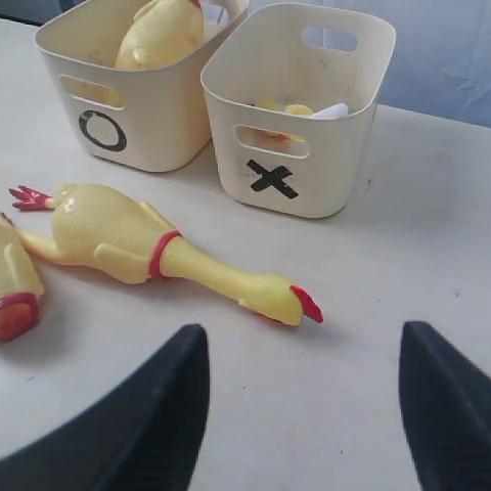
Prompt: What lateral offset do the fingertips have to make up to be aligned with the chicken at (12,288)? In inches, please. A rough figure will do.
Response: Left by 10 inches

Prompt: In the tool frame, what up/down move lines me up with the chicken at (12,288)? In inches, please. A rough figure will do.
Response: Down by 5 inches

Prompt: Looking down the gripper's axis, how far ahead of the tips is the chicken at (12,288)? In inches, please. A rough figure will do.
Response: Approx. 11 inches

